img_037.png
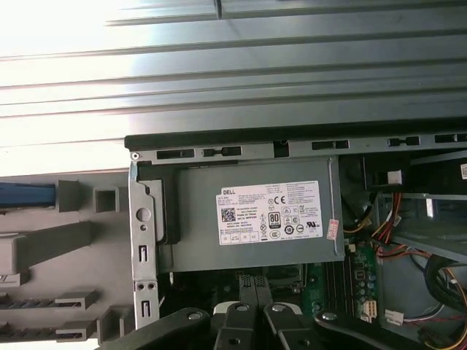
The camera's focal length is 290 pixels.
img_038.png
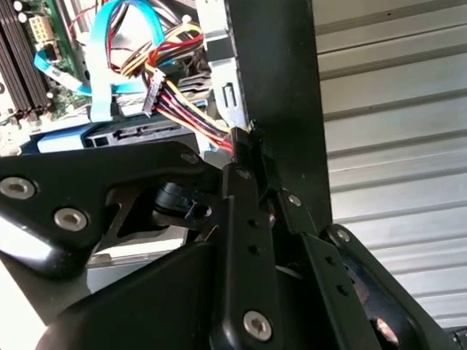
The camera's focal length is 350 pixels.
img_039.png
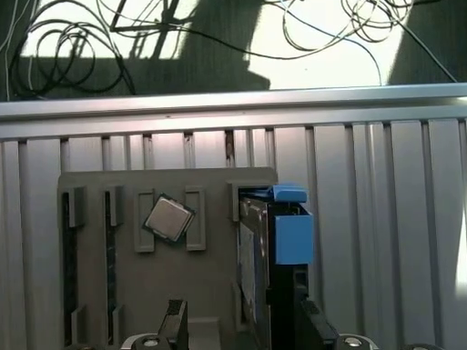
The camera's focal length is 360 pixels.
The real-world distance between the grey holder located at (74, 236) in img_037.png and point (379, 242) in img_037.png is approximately 0.343 m.
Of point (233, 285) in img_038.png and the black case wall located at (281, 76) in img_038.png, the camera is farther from the black case wall located at (281, 76) in img_038.png.
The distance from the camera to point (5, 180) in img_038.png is 0.070 m.
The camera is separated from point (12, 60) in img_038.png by 0.307 m.
